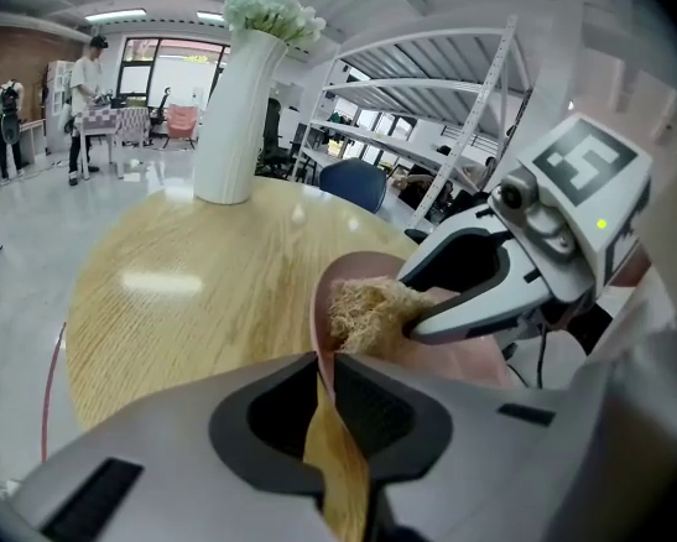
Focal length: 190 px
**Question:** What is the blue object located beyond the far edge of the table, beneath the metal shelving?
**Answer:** It appears to be a blue chair.

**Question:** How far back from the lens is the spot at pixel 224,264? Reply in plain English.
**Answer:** I'd estimate 6.3 in.

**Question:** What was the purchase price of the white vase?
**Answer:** The photo cannot show that.

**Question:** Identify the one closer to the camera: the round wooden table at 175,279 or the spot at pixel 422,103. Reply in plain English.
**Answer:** The round wooden table at 175,279 is closest.

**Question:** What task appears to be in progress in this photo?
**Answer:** Grippers appear to be handling a pink dish and the tan, fibrous material in it.

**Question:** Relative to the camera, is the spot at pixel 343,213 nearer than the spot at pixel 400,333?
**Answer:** no

